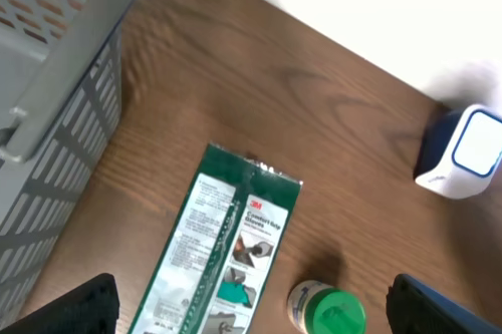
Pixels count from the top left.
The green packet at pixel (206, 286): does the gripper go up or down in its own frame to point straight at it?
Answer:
down
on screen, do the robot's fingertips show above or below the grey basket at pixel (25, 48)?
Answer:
below
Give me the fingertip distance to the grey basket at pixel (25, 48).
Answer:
about 42.2 centimeters
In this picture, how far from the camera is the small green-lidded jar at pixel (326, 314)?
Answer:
about 35.8 centimeters
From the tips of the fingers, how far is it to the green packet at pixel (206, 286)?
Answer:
about 32.1 centimeters
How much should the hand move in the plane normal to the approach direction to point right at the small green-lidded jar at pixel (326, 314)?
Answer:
right by 8.2 centimeters and down by 22.2 centimeters
